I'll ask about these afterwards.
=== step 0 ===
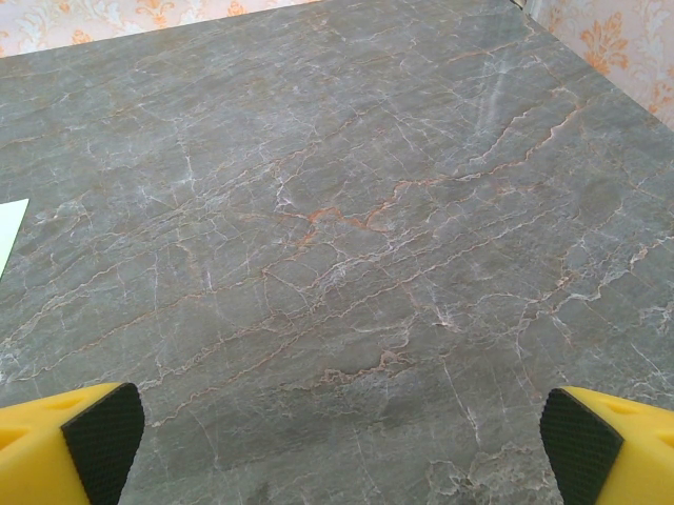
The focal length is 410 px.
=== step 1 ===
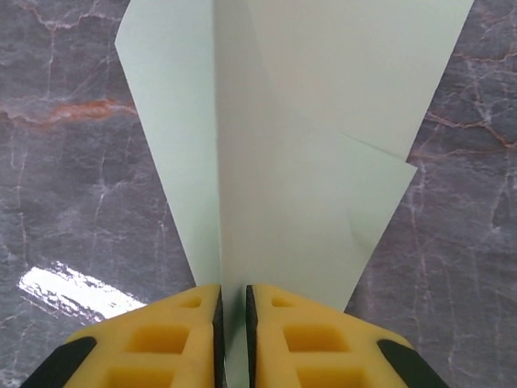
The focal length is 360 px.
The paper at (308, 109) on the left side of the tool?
no

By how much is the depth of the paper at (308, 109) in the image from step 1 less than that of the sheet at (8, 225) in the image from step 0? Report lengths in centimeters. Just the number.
11.9

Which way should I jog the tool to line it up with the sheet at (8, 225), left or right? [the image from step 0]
left

